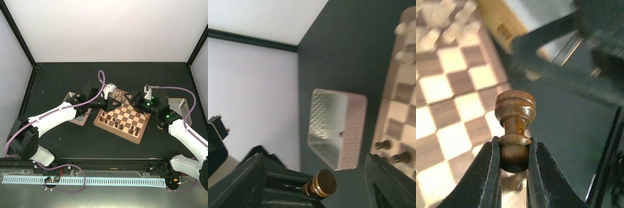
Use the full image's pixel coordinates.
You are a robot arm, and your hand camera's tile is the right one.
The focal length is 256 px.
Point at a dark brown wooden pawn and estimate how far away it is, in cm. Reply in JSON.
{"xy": [515, 113], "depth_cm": 9.2}
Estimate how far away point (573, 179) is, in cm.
37.3
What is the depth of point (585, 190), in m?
0.38
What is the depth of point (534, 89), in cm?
39.8
